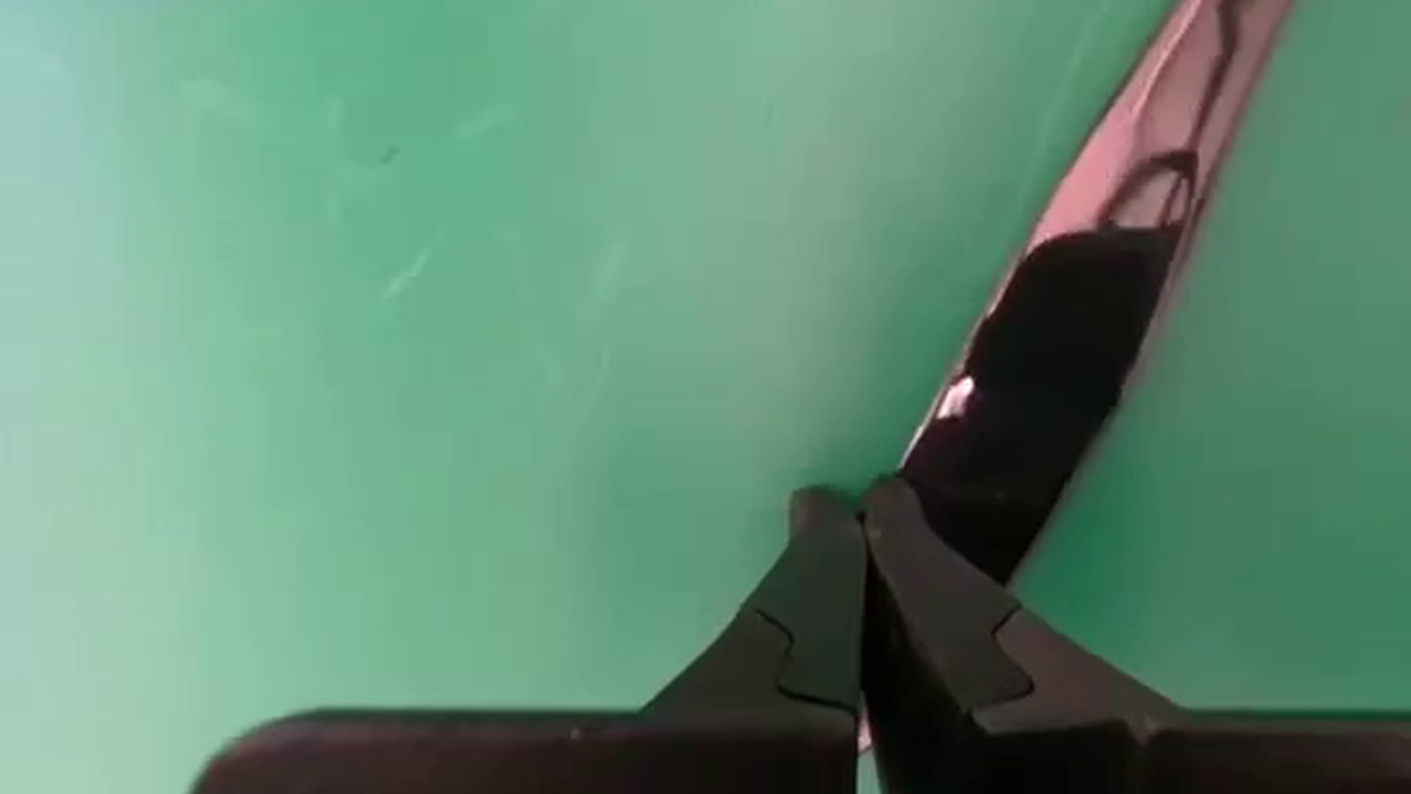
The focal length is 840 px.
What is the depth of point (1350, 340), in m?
0.089
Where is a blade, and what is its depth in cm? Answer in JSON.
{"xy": [1040, 378], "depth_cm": 9.2}
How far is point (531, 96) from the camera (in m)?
0.101
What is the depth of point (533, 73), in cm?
10.0
